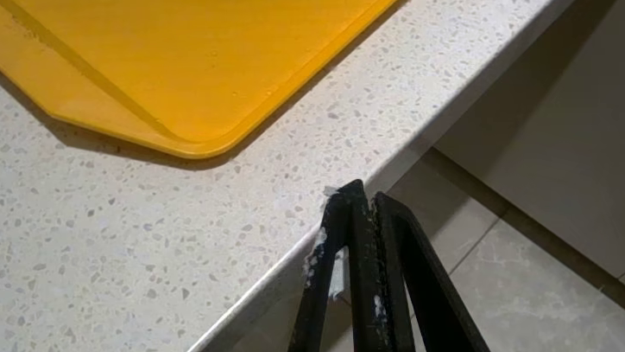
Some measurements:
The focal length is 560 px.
[request] How much farther away does the point at column 237, row 71 sit than the point at column 148, row 290? Round it. Use a full sentence.
[reply] The distance from the camera to the point at column 237, row 71 minus the distance to the point at column 148, row 290 comes out to 6 centimetres.
[request] depth of the point at column 77, row 233
Round it. Use a full sentence.
[reply] The depth of the point at column 77, row 233 is 27 centimetres.
[request] How much further away from here is the point at column 498, row 293 than the point at column 392, row 39? Round it. Use a full sentence.
[reply] In this image, the point at column 498, row 293 is behind the point at column 392, row 39 by roughly 78 centimetres.
[request] Find the depth of the point at column 373, row 15. Round it. Use a full sentence.
[reply] The camera depth at the point at column 373, row 15 is 32 centimetres.
[request] Is the point at column 470, row 67 more than 40 centimetres from where the picture was taken? Write 1 for yes and 0 for no.
[reply] 0
